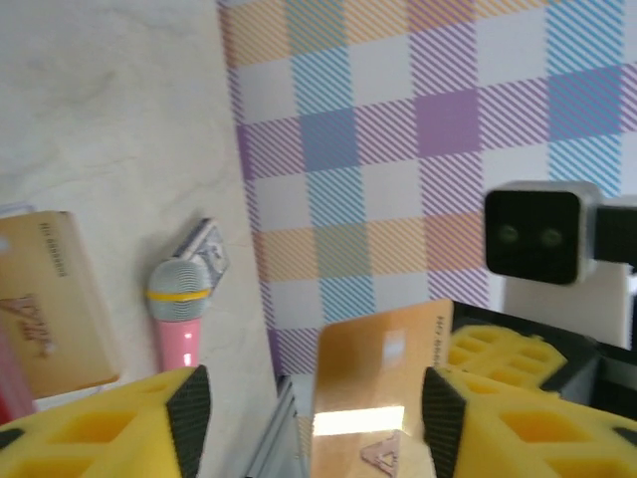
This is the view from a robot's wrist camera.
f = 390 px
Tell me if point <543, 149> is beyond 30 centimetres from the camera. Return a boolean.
true
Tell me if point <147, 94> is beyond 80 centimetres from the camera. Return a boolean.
false
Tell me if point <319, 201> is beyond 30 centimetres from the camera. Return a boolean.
true
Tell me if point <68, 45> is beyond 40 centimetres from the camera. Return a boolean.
false
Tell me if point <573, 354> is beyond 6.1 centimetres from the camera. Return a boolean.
true
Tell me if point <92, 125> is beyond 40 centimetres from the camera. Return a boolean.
false
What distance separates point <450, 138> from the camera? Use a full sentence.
From where the picture was taken, point <450, 138> is about 57.5 centimetres away.
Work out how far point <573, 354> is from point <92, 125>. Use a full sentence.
The vector from point <573, 354> to point <92, 125> has a length of 33.0 centimetres.
